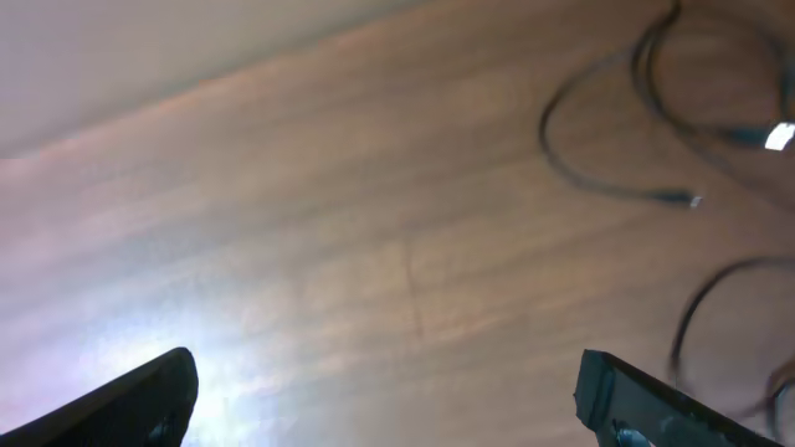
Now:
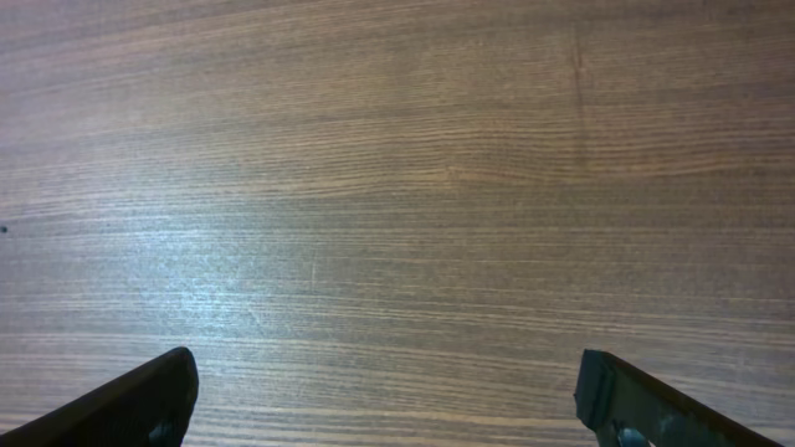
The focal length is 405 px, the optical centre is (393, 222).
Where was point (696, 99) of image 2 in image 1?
[479, 277]
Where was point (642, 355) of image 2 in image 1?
out of view
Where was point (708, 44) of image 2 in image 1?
[481, 237]
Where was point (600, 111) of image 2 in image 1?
[426, 296]
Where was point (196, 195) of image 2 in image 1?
hidden
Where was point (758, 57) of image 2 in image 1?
[509, 242]
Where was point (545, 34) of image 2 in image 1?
[385, 245]
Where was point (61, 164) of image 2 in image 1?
hidden
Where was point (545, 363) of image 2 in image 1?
out of view
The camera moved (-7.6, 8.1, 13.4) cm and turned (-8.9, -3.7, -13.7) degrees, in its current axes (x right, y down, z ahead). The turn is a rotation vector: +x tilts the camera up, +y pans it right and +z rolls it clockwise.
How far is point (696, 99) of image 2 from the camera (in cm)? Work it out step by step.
Match in image 1: (479, 277)
Lens distortion: small
Without the rotation = (479, 277) rotated by (8.9, 3.7, 13.7) degrees = (497, 237)
Shift in x = 497 - 696 = -199 px
Pixels from centre = 497 - 393 = 104 px
Depth = (focal length · move right - pixels from centre · move ahead) / shift = (405 · (-7.6) - 104 · 13.4) / (-199) = (-3078 - 1393.6) / (-199) = -4471.6 / (-199) = 22.5 cm
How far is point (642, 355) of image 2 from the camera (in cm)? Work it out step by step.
Match in image 1: out of view, so can't triangulate
Depth ≈ 19.0 cm
